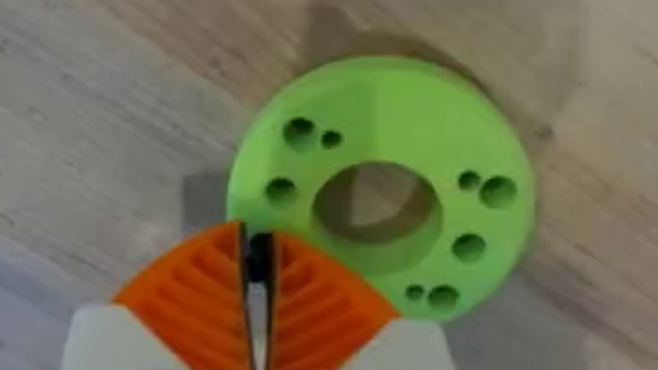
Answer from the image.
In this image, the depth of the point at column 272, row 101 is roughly 19.5cm.
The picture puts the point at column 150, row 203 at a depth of 21.8cm.
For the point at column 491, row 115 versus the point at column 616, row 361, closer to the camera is the point at column 491, row 115.
